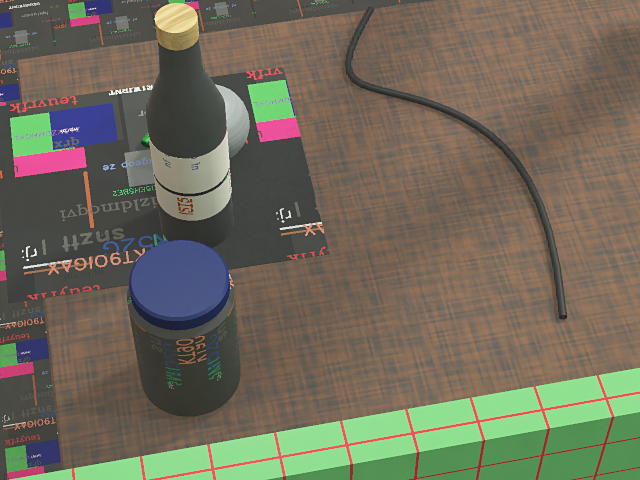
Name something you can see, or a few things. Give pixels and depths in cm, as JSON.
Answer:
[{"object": "jar", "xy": [184, 327], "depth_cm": 102.4}]

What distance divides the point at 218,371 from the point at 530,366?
0.244 meters

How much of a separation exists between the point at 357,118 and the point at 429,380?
0.274 m

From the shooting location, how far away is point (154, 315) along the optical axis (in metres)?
1.019

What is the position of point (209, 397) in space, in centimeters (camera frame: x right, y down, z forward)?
(-8.1, 11.6, 109.7)

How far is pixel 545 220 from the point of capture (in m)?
1.225

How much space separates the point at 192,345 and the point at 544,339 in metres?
0.291

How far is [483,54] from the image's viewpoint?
1.350 metres

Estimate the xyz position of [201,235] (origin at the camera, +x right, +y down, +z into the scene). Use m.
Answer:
(-0.095, -0.004, 1.197)

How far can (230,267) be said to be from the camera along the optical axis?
120.2cm

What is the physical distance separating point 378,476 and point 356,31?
815mm

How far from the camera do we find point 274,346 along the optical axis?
115.7 centimetres

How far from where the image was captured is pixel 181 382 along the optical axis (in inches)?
42.25

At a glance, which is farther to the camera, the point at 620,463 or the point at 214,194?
the point at 214,194

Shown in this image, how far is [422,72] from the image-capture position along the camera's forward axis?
133.6cm

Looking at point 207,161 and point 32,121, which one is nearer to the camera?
point 207,161

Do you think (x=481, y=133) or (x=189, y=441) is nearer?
(x=189, y=441)

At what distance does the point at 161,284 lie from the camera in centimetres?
103.4
